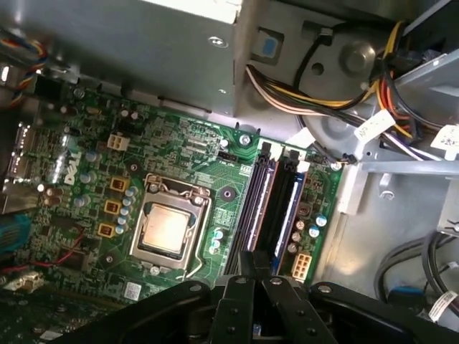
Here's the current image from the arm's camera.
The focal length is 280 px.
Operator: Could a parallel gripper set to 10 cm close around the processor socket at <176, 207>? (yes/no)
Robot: yes
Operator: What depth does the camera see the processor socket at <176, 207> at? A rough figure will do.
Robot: 21 cm
